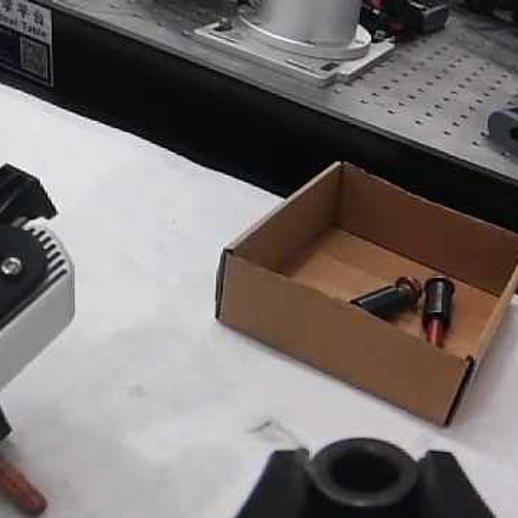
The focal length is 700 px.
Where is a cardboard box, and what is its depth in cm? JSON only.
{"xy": [350, 233], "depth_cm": 52.5}
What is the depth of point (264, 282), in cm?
38.6
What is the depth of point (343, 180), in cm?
50.7
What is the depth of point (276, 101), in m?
0.574
